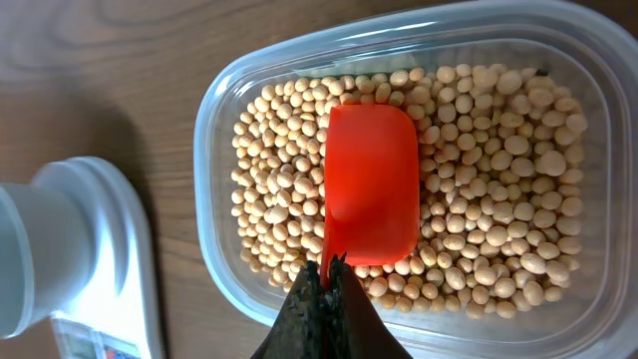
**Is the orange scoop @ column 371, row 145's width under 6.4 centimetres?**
yes

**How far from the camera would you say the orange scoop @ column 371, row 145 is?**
roughly 11.2 centimetres

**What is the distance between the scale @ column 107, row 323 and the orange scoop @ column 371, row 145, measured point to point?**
roughly 30.8 centimetres

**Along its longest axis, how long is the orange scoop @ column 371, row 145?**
roughly 5.7 centimetres

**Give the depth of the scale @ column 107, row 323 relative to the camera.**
roughly 28.9 centimetres

